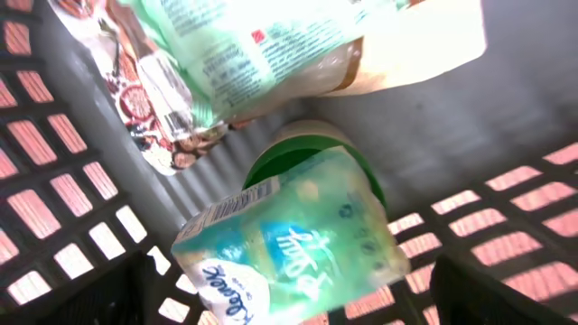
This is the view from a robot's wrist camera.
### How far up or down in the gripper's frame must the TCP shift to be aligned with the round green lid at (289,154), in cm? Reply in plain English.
The up/down move of the end effector in its own frame that lines it up with the round green lid at (289,154) is 2.1 centimeters up.

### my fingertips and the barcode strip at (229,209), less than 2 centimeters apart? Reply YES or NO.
NO

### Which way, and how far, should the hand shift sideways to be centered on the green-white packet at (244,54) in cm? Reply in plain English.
2.0 centimeters left to line up with the green-white packet at (244,54).

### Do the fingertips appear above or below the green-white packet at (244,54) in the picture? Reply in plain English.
In the picture, the fingertips are below the green-white packet at (244,54).

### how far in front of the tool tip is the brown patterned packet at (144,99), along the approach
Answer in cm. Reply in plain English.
Estimated 10.7 centimeters.

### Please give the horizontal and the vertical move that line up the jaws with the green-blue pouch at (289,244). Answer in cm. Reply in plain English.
You'd go 0.1 centimeters right and 0.3 centimeters up.

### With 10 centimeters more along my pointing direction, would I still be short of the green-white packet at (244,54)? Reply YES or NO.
NO

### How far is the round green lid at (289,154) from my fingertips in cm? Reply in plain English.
Around 4.7 centimeters, I'd say.

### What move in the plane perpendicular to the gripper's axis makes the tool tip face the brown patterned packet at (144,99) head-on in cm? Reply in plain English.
Translate 8.9 centimeters left and 2.8 centimeters up.

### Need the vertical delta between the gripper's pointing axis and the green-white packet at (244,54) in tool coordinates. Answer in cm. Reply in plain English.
Just 5.8 centimeters up.

